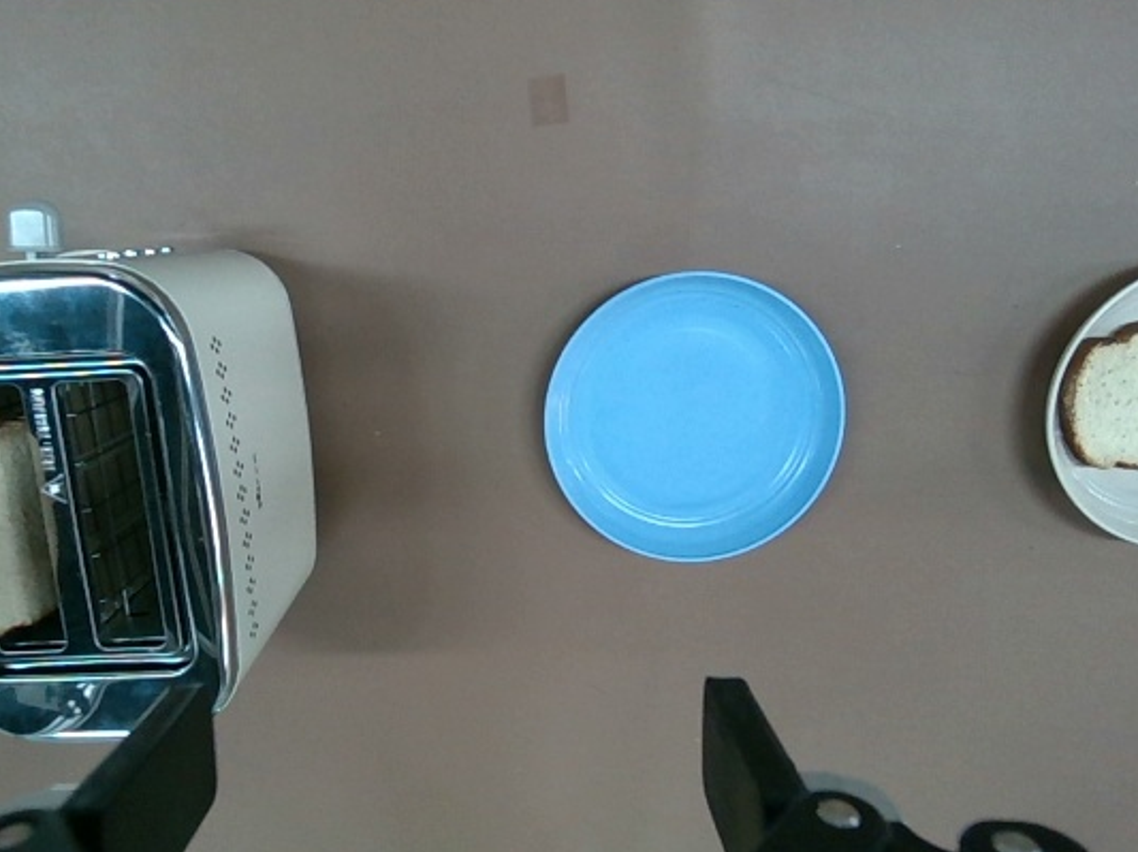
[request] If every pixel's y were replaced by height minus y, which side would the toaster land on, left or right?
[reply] left
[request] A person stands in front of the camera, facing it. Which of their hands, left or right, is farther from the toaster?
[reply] left
